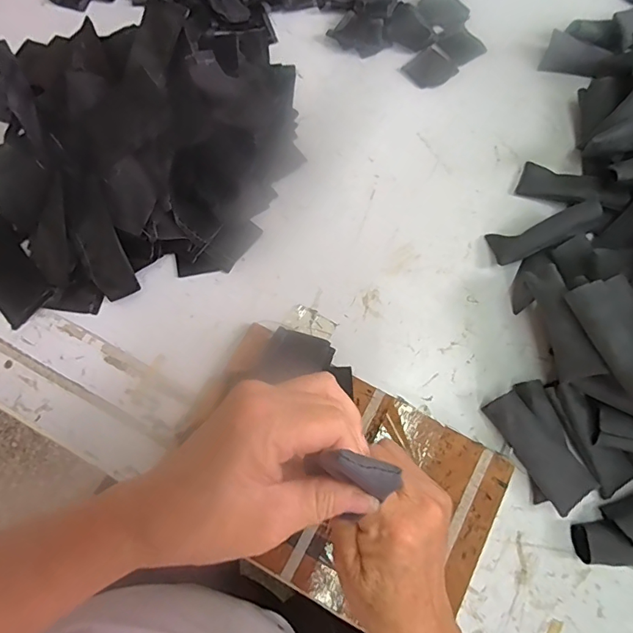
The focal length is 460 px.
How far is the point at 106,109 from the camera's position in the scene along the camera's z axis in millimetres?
422

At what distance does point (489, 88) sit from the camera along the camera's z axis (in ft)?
1.805

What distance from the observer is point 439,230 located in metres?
0.491

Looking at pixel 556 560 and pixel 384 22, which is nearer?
pixel 556 560

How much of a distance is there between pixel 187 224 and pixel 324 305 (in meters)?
0.159

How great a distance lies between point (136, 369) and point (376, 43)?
18.71 inches

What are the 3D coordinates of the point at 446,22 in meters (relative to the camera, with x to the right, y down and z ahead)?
(0.166, -0.374, 0.580)

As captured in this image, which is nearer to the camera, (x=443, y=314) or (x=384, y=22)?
(x=443, y=314)

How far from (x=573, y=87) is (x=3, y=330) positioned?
0.688 meters

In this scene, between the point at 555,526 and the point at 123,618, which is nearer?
the point at 123,618

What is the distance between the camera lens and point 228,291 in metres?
0.465

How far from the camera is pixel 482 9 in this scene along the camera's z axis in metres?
0.592

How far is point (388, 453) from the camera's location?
267 mm

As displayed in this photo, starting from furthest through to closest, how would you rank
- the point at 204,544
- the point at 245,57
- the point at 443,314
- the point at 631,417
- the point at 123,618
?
the point at 245,57 → the point at 443,314 → the point at 631,417 → the point at 123,618 → the point at 204,544

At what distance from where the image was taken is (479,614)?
37.8 cm

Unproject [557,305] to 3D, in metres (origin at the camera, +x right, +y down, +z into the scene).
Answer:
(0.212, -0.009, 0.400)

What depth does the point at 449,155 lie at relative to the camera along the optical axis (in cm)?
52.3

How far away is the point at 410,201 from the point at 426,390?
8.17 inches

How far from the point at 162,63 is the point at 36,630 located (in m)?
0.435

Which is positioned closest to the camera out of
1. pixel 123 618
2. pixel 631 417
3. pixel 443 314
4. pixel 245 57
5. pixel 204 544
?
pixel 204 544

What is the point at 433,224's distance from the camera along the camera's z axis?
0.493 meters

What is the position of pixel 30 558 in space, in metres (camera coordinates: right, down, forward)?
(-0.130, 0.110, 0.207)

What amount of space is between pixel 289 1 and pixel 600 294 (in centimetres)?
50.5
